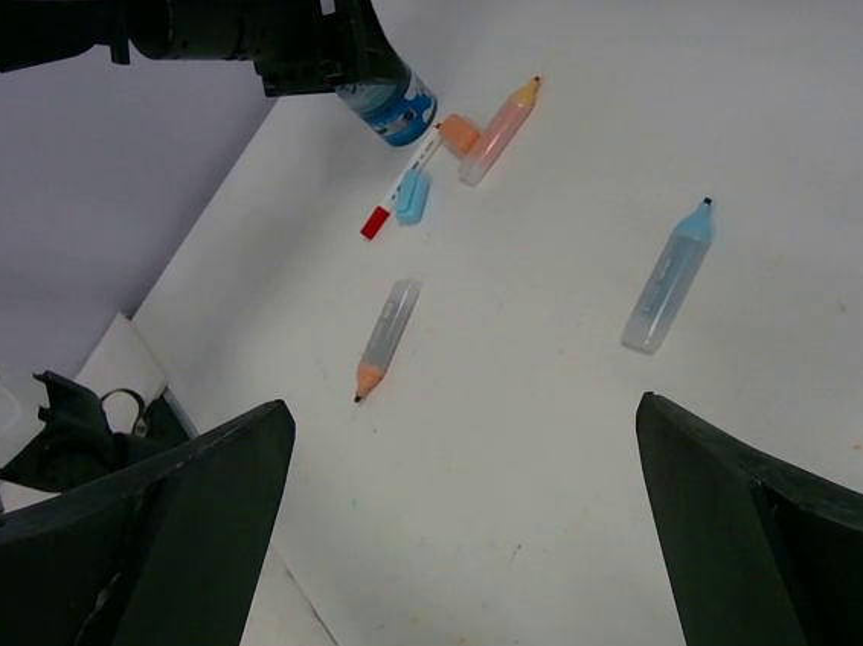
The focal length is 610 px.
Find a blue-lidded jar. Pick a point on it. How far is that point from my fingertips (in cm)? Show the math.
Where the fingertips would meet: at (463, 410), depth ≈ 14.9 cm
Blue-lidded jar: at (398, 113), depth ≈ 52.1 cm
Forward = object depth - fingertip depth = 52.1 - 14.9 = 37.2 cm
Right of the fingertips ≈ -6.9 cm
Down from the fingertips ≈ -20.9 cm
Straight-line distance = √(forward² + right² + down²) = √(37.2² + (-6.9)² + (-20.9)²) = 43.2 cm
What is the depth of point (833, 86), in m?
0.360
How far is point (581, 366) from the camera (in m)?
0.383
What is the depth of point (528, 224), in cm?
44.9
